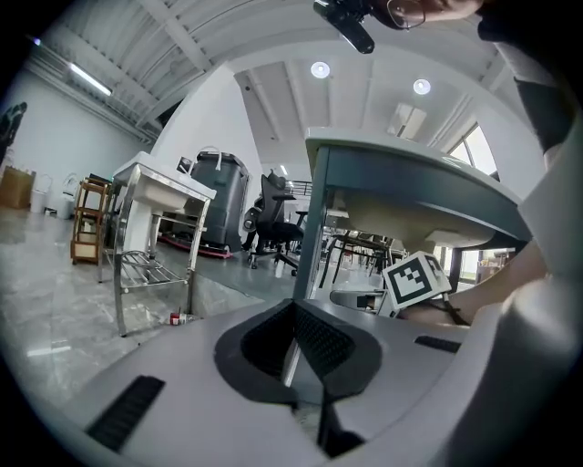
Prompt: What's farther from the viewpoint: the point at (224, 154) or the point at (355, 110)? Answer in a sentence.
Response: Of the point at (224, 154) and the point at (355, 110), the one farther from the camera is the point at (355, 110).

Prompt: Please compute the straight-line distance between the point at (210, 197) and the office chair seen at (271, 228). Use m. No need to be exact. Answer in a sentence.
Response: The 3D distance between the point at (210, 197) and the office chair seen at (271, 228) comes to 0.63 metres.

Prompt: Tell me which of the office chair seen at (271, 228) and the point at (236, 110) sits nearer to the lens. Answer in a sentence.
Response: Of the office chair seen at (271, 228) and the point at (236, 110), the camera is closer to the office chair seen at (271, 228).

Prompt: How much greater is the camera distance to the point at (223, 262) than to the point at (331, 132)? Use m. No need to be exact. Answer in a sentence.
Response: Relative to the camera, the point at (223, 262) is deeper than the point at (331, 132) by 0.92 metres.

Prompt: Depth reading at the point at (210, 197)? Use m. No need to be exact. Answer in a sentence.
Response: The picture puts the point at (210, 197) at a depth of 0.74 metres.

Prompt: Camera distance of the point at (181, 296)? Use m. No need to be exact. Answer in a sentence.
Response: Looking through the camera, the point at (181, 296) is about 0.68 metres away.

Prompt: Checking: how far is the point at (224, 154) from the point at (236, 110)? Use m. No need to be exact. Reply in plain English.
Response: Straight-line distance, the point at (224, 154) to the point at (236, 110): 2.44 metres.

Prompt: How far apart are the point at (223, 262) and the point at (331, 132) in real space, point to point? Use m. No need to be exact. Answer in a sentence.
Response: The point at (223, 262) and the point at (331, 132) are 1.20 metres apart.

